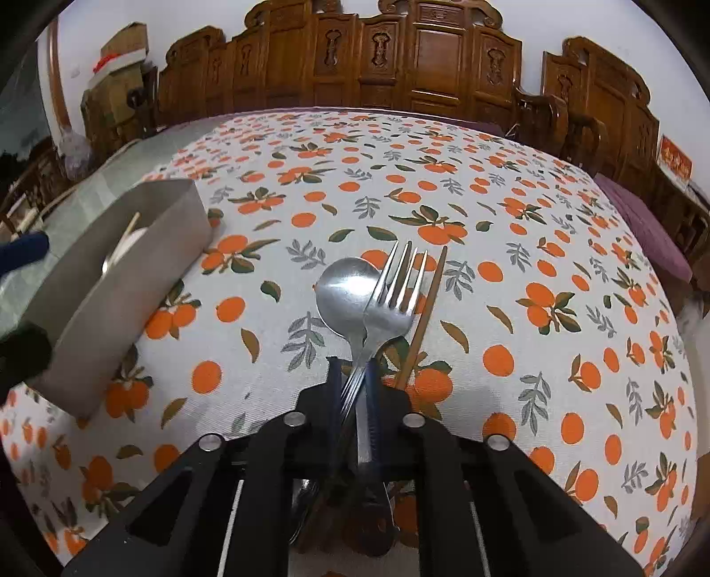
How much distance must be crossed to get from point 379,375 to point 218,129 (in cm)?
65.5

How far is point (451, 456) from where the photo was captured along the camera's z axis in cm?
6.2

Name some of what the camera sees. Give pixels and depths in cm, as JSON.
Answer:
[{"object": "metal fork", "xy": [395, 292], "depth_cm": 15.8}, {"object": "metal spoon", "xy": [344, 294], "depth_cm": 15.4}, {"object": "wooden chopstick", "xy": [426, 310], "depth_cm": 16.6}]

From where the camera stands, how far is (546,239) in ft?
0.709

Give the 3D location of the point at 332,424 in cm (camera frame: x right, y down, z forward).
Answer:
(-0.7, 3.9, 8.0)

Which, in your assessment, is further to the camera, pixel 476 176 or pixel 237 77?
pixel 237 77

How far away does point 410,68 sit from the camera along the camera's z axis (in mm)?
809

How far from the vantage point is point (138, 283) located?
0.475 ft

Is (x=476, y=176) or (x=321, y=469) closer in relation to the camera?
(x=321, y=469)

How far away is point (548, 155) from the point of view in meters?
0.403

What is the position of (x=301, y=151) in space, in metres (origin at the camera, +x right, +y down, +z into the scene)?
(-0.071, -0.206, 0.336)

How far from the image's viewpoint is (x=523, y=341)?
15.0 cm

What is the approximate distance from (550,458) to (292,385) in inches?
5.92

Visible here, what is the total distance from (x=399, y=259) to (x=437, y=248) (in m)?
0.038

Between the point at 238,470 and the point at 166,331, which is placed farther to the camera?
the point at 166,331

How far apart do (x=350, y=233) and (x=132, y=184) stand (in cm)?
47.1

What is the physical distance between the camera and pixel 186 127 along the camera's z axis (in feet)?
3.534

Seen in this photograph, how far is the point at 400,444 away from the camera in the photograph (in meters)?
0.072
